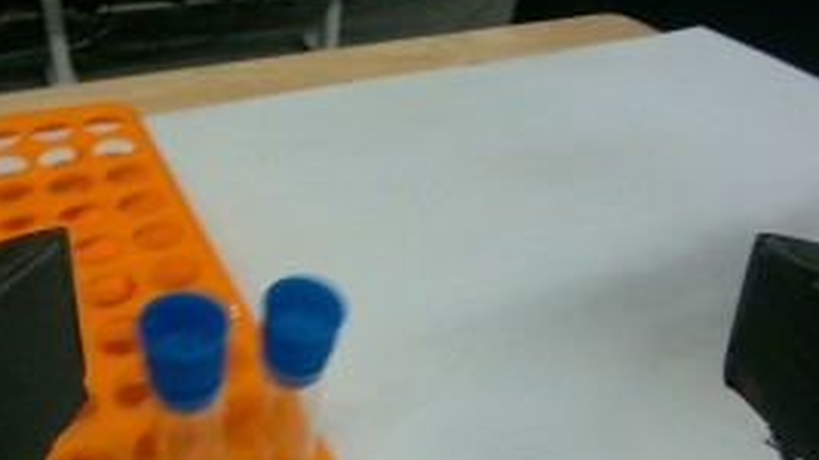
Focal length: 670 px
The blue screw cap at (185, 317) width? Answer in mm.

The blue screw cap at (185, 317): about 14 mm.

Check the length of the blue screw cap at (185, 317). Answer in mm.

22 mm end to end.

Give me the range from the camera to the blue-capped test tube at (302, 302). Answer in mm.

It's about 132 mm away.

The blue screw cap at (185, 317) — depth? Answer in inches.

4.8 in or so.

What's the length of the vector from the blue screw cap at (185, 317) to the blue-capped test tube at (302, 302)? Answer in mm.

About 23 mm apart.

